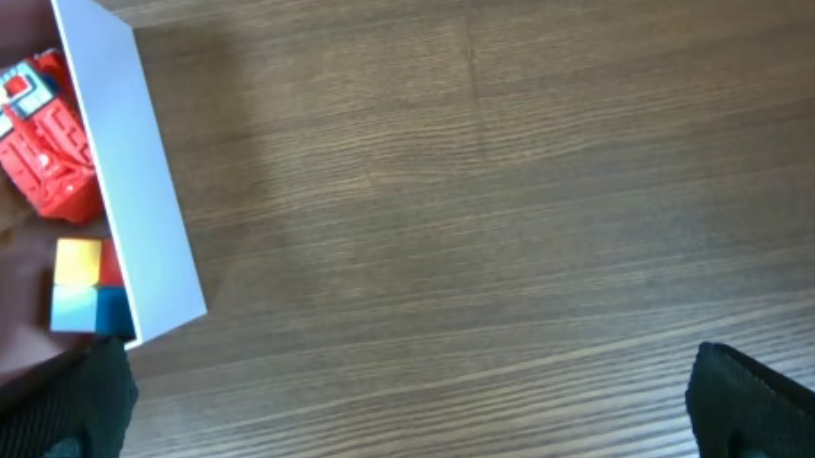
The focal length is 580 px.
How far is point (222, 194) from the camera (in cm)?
36.2
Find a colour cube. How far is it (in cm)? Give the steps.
Position in the image: (87, 292)
Endpoints: (92, 330), (97, 240)
Size in the image = √((97 - 92)² + (330 - 240)²) = 90 px
Real size ≈ 4.7 cm
Depth = focal length · real size / size in the image = 580 · 4.7 / 90 = 30.3 cm
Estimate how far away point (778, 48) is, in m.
0.377
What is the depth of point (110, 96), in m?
0.308
